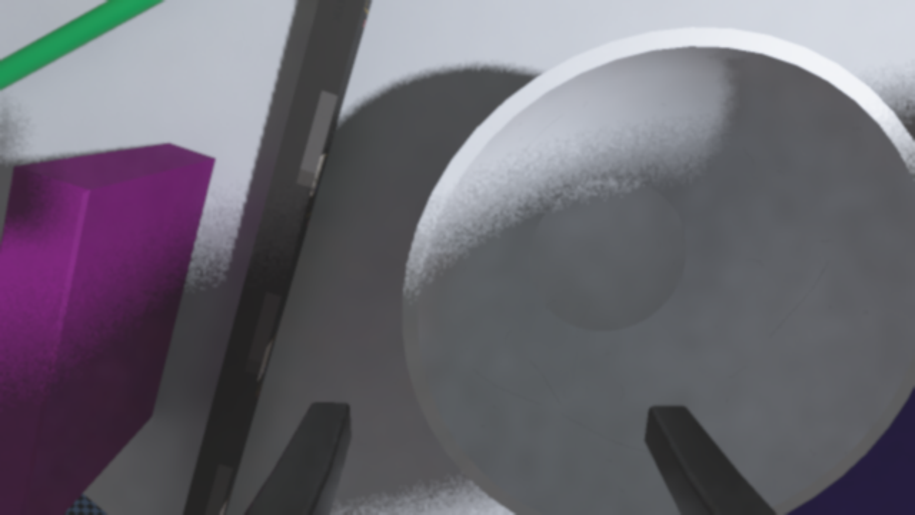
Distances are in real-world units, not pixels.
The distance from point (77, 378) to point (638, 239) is 17.2 cm.
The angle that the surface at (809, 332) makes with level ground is 59°.
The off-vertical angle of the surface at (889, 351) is 10°.
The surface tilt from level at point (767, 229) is 53°.
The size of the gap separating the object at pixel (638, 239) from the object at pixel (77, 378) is 7.0 cm.
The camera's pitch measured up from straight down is 15°.
